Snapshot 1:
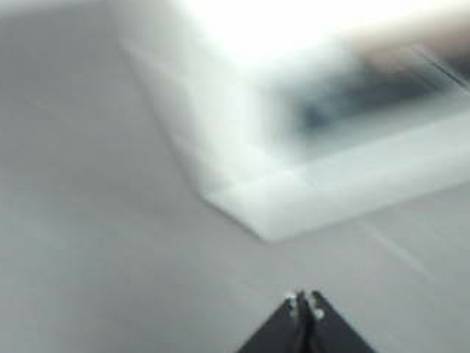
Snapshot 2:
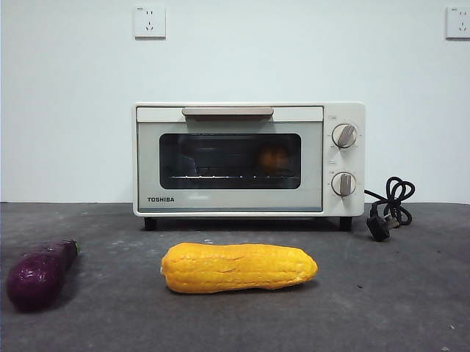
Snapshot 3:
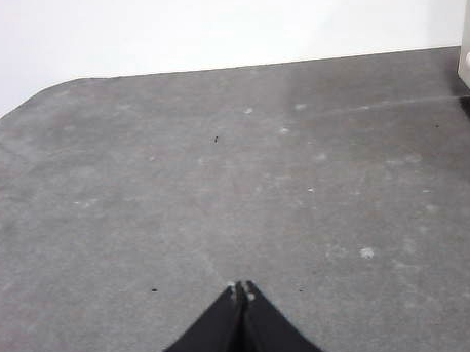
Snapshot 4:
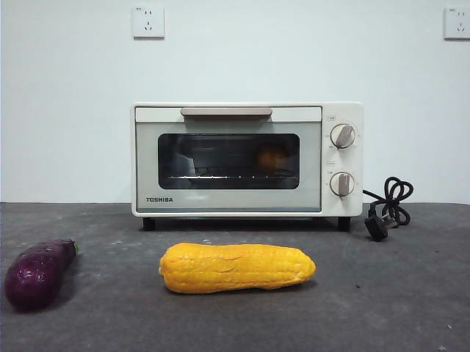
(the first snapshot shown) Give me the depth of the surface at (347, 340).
Close to 104 mm.
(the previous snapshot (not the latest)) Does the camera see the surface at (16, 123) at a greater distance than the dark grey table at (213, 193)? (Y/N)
Y.
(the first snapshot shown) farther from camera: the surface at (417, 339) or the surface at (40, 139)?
My answer is the surface at (40, 139).
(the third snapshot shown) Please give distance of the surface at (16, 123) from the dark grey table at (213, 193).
Close to 396 mm.
